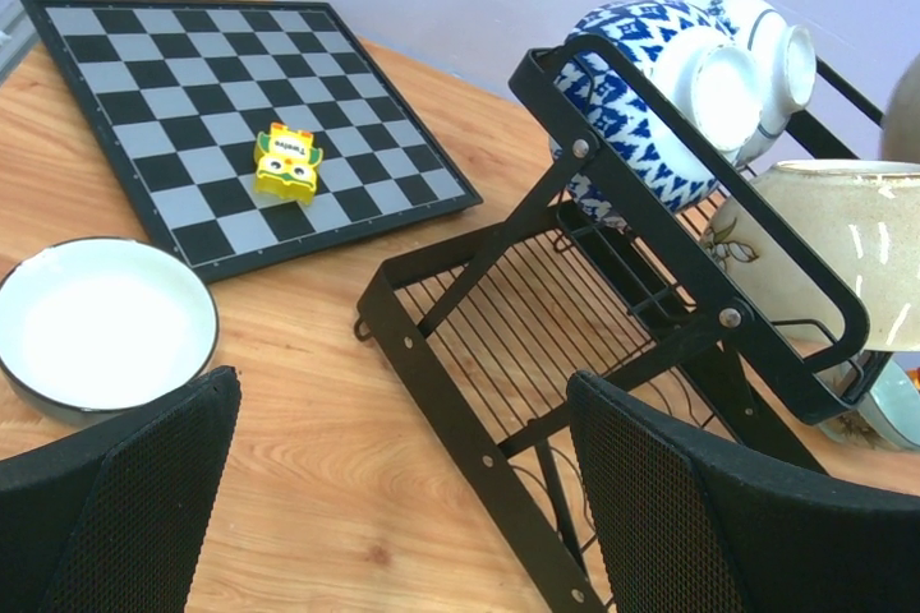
How far is the white bowl @ <101, 312> in front of your fingers, counting only the gripper's forward direction?
(A) 21.1 centimetres (B) 12.8 centimetres
=> (B) 12.8 centimetres
Compared with the jaws, is the white bowl @ <101, 312> on the left or the right?
(A) right (B) left
=> (B) left
